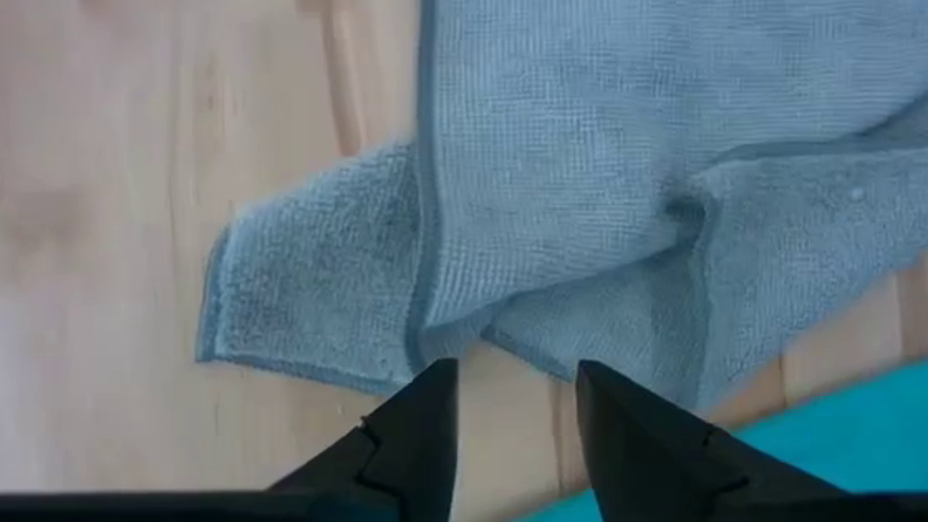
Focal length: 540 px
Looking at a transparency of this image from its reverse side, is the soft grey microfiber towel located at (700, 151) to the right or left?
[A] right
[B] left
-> B
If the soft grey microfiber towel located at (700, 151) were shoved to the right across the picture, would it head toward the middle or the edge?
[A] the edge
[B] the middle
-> A
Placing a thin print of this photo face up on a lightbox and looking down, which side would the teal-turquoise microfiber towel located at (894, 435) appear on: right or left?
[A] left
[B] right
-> B
